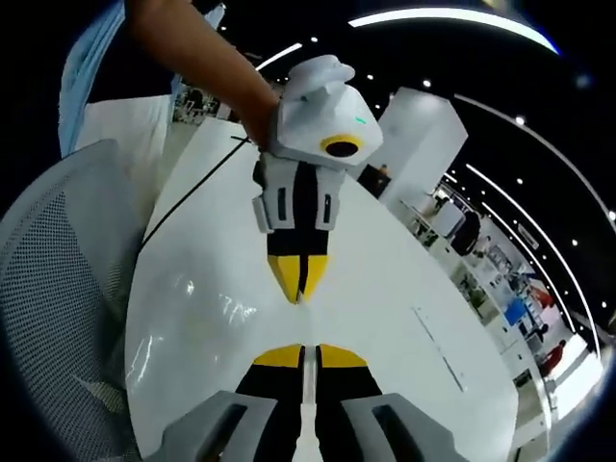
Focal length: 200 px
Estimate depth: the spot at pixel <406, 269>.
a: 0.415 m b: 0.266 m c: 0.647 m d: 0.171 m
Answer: c
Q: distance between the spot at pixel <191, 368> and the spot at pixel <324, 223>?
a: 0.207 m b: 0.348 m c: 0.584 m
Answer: a
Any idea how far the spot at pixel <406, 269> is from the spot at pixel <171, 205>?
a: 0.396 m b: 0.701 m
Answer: b
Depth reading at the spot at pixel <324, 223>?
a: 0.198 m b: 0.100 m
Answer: a
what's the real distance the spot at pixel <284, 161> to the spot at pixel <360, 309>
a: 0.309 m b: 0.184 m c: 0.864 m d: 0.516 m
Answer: a
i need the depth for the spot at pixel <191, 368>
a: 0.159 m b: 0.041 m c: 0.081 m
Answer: a
